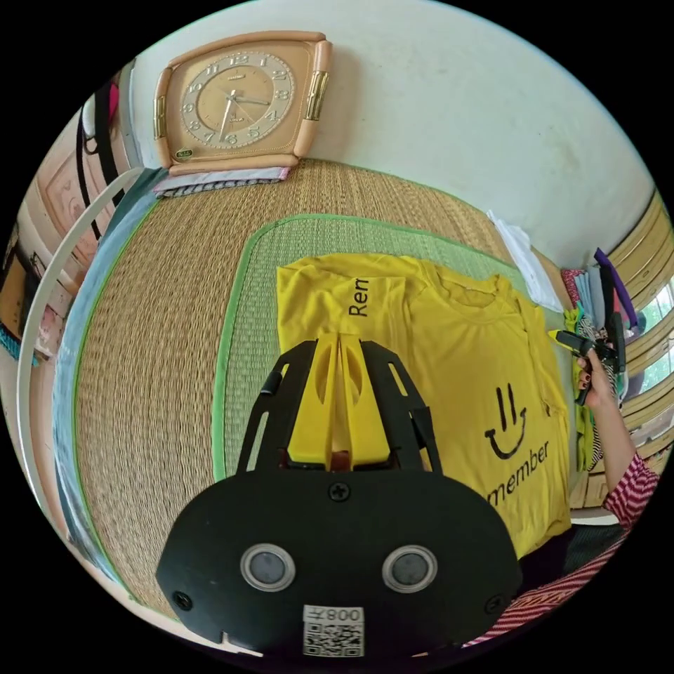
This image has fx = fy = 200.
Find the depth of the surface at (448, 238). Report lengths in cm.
32.4 cm
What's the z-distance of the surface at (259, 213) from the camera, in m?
0.245 m
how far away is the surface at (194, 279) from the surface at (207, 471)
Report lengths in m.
0.208 m
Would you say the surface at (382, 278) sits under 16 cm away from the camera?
No
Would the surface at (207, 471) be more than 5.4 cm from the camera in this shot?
Yes
